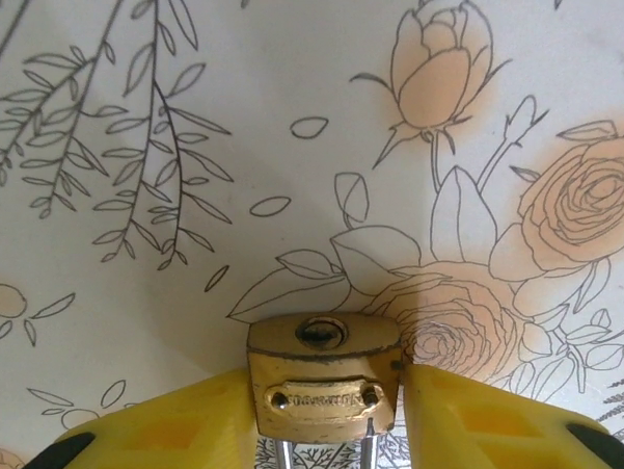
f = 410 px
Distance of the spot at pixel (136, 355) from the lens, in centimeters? ~9 cm.
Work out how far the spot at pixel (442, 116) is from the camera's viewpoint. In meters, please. ~0.07 m.
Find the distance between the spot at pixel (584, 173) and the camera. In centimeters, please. ~7 cm.
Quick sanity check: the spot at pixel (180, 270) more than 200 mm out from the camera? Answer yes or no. No.
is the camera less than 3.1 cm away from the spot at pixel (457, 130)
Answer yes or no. No.
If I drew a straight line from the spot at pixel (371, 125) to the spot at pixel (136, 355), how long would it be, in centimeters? ~7 cm.
